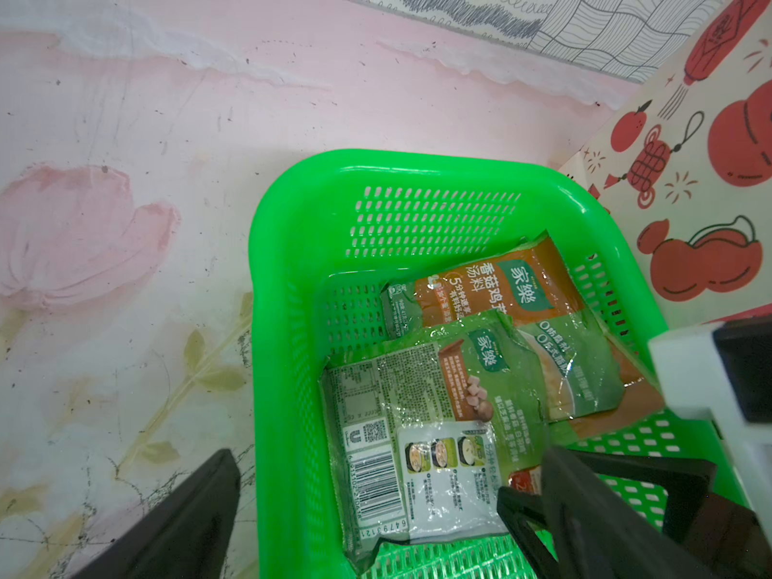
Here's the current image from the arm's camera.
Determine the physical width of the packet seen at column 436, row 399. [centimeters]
My estimate is 14.1cm.
